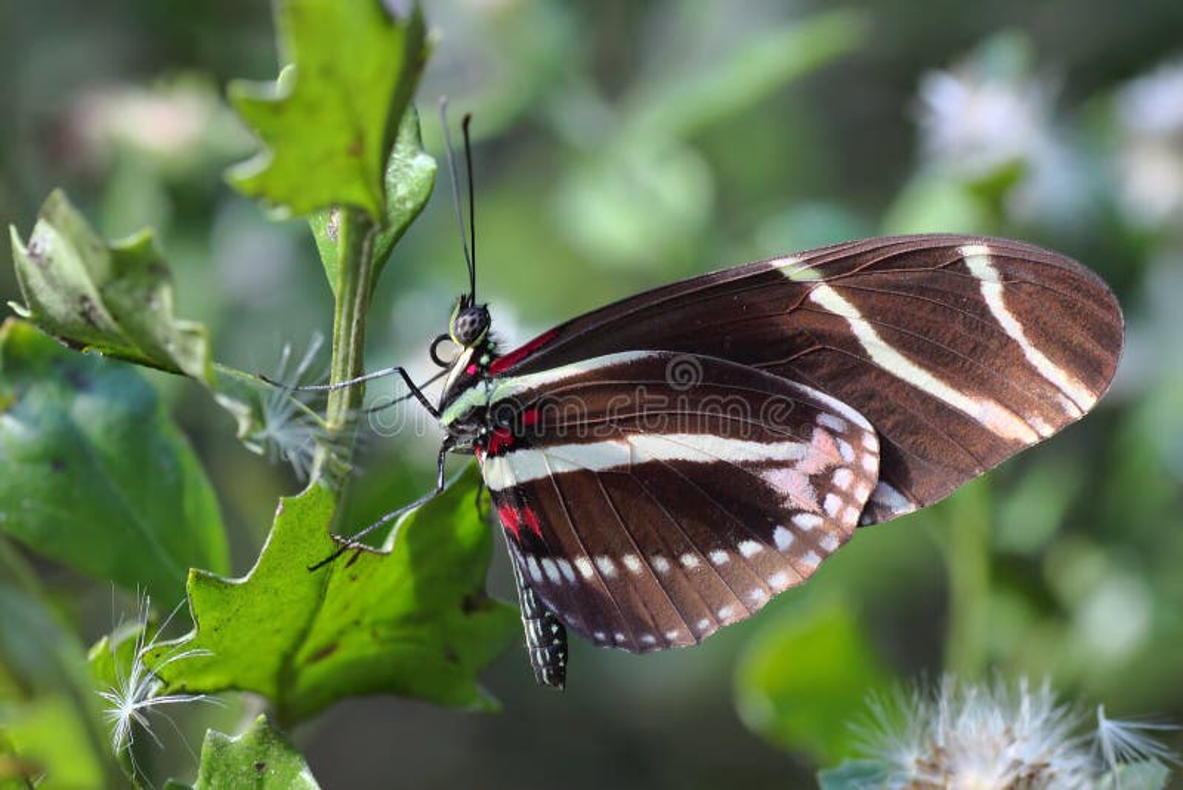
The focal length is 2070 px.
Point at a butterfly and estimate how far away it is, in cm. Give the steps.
Location: (756, 420)
Edges: (342, 551), (1117, 302)
Size in pixels = √((1117 - 342)² + (551 - 302)²) = 814 px
True size ≈ 5.6 cm
Depth = focal length · true size / size in pixels = 2070 · 5.6 / 814 = 14.2 cm
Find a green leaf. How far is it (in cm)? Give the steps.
Location: (351, 614)
Edges: (150, 653), (513, 608)
Size in pixels = √((513 - 150)² + (653 - 608)²) = 366 px
True size ≈ 2.1 cm
Depth = focal length · true size / size in pixels = 2070 · 2.1 / 366 = 11.9 cm
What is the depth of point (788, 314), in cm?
14.3
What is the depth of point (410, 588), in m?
0.121
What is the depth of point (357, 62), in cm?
10.1
